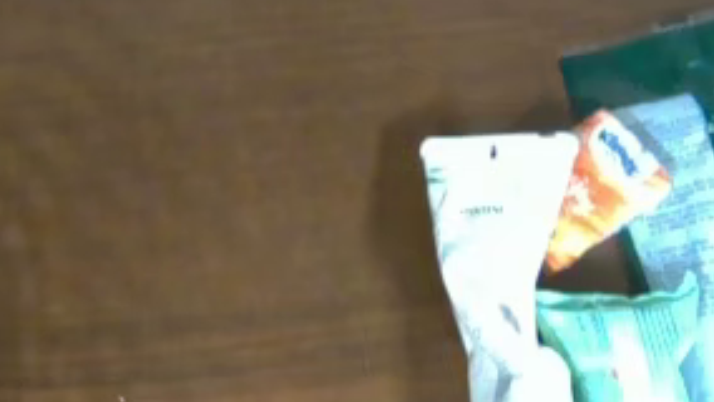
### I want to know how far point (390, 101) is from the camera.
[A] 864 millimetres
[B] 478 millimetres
[B] 478 millimetres

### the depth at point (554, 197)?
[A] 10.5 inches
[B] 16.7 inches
[B] 16.7 inches

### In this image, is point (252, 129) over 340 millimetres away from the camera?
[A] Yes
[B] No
[A] Yes

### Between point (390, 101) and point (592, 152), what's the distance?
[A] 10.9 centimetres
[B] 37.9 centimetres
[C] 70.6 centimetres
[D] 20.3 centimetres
[A] 10.9 centimetres

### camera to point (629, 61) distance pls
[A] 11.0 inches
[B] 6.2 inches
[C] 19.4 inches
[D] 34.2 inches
[C] 19.4 inches

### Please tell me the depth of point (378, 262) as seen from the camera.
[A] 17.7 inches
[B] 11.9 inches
[A] 17.7 inches

